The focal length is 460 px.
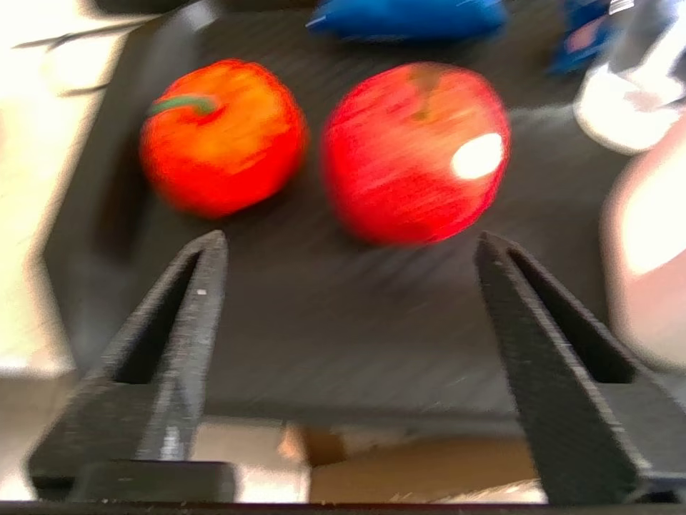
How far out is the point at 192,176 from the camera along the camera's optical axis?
0.749 feet

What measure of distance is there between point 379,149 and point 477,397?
12.0cm

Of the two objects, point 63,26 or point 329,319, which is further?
point 63,26

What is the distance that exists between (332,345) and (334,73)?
0.194 meters

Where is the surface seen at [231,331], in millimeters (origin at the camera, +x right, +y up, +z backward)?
(-58, -38, -234)

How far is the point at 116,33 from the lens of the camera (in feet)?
1.194

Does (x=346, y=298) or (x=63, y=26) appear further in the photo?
(x=63, y=26)

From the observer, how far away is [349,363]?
0.224 m

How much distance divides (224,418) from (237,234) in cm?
10.0

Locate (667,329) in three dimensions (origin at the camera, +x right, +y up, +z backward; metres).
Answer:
(0.132, -0.030, -0.197)

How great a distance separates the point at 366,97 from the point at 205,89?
0.294 ft

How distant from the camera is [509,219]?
256mm

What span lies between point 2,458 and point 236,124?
1.157 meters

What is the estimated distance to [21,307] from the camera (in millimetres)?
251

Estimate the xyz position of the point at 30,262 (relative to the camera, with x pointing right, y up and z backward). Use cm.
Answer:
(-18.9, -0.3, -26.5)

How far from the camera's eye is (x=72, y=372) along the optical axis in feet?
0.710

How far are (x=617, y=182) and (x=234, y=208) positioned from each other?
0.691ft

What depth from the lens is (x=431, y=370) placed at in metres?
0.221

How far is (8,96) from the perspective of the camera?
1.091 ft

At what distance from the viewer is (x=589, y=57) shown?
0.291 m
